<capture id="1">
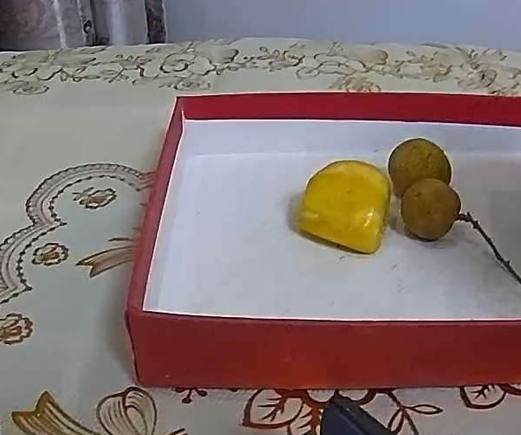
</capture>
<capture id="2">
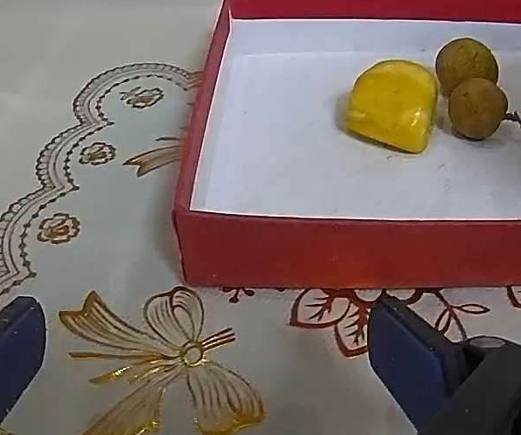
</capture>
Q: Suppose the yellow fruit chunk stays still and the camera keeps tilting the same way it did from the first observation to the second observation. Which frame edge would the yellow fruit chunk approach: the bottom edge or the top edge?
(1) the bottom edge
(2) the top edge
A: (2) the top edge
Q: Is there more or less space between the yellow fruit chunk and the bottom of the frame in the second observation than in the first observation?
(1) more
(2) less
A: (1) more
